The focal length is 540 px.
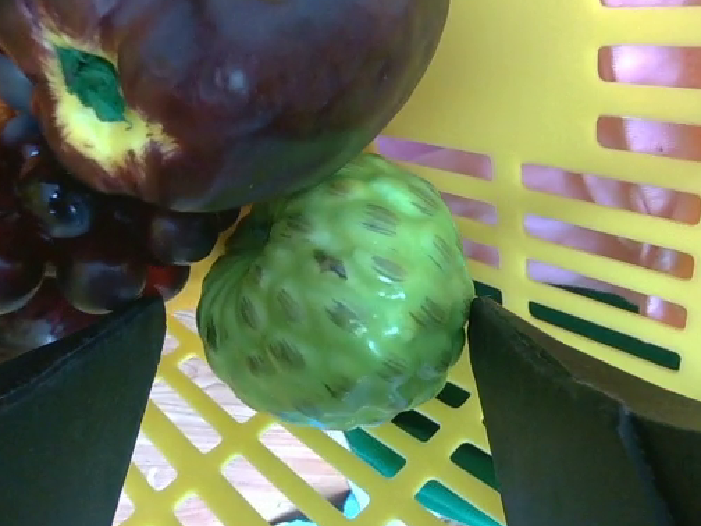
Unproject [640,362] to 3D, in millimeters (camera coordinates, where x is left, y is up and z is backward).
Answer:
(-79, -27, -150)

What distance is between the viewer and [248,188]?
0.10 meters

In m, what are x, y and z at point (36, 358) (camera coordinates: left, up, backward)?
(0.058, -0.018, -0.098)

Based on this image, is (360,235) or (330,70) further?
(360,235)

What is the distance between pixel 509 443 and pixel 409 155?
8.7 cm

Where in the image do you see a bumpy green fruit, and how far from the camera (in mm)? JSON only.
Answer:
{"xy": [338, 292], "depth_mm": 117}

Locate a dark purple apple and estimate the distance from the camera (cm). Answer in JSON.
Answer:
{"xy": [244, 34], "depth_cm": 7.4}

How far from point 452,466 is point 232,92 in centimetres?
11.8

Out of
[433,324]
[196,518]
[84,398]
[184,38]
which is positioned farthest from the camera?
[196,518]

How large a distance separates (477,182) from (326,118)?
0.07m

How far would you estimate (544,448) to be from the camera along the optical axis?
0.10 meters

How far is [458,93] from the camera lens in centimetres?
13.8

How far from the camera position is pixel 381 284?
0.12 meters

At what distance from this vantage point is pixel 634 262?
0.446 feet

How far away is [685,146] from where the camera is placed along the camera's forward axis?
112 mm

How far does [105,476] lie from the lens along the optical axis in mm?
114

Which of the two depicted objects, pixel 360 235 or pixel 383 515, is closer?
pixel 360 235

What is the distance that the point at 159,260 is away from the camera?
0.14m

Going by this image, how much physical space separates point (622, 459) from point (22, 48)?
109 mm
